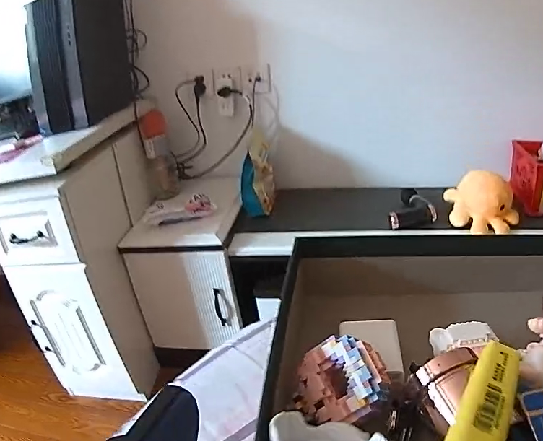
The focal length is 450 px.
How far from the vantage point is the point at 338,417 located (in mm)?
223

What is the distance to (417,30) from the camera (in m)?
1.136

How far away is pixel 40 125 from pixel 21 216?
0.876ft

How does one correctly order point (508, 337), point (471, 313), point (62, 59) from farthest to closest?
point (62, 59) > point (471, 313) > point (508, 337)

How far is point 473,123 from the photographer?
121.8 centimetres

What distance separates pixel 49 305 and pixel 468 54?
4.396 feet

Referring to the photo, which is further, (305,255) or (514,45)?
(514,45)

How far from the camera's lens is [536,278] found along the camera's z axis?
1.045 feet

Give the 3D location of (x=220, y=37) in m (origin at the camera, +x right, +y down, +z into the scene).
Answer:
(-0.171, -0.536, 1.235)

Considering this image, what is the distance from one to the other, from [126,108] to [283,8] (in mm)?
525

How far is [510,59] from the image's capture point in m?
1.113

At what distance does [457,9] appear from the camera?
1.087m

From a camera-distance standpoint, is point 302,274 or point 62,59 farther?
point 62,59

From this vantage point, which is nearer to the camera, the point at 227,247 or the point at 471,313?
the point at 471,313

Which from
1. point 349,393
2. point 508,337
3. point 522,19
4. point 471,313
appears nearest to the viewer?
point 349,393

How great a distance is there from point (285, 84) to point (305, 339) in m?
1.078

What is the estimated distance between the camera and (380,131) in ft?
4.206

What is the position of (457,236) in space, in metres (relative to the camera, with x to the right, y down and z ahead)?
(0.143, 0.011, 0.323)

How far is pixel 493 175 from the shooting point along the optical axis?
1.021 metres

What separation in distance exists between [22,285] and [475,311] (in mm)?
1107

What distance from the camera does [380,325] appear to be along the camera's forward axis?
28.7 centimetres

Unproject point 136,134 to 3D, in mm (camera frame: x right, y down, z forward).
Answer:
(-394, -246, 1225)

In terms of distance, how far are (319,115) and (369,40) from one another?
0.866 feet
